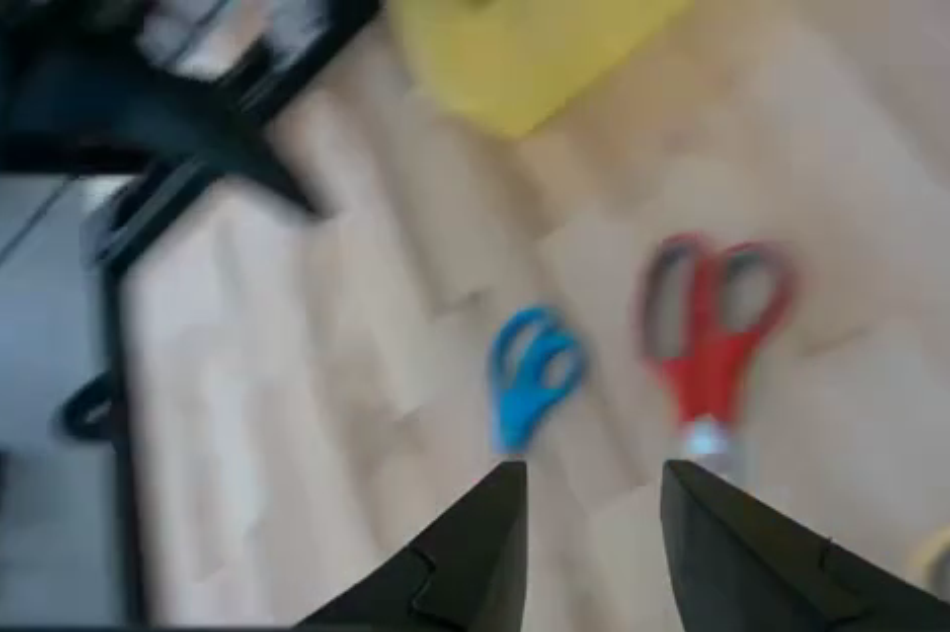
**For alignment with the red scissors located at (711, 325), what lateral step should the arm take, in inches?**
Just about 3 in right.

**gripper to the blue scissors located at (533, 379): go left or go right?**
Pretty sure it's left.

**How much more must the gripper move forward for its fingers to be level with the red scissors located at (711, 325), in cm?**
Around 20 cm forward.

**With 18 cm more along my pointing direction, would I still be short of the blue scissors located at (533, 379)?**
yes

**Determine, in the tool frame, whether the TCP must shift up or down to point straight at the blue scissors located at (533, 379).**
You'd move down.

